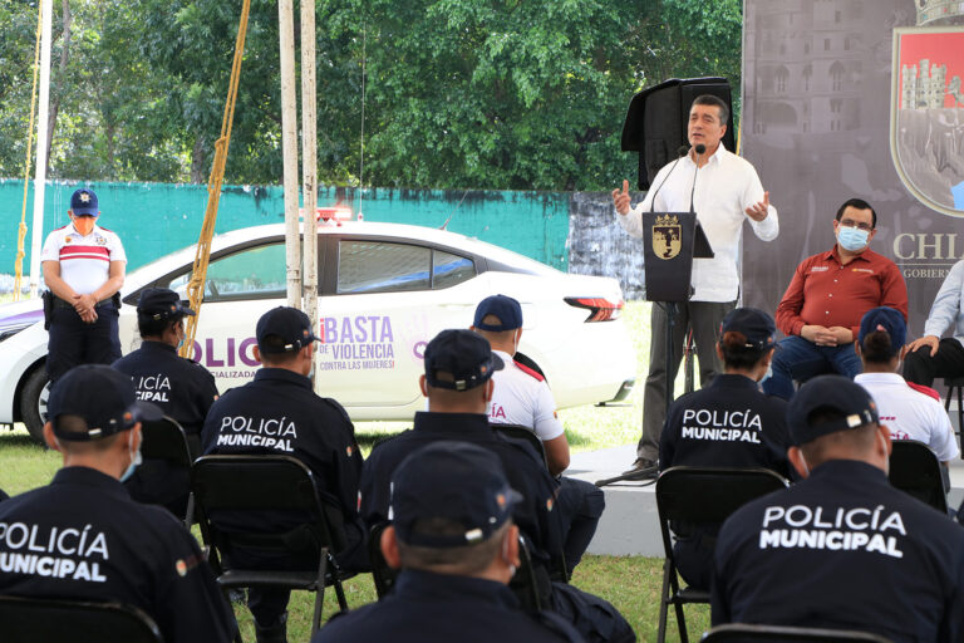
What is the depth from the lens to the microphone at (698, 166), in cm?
1050.4
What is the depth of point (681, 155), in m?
11.005
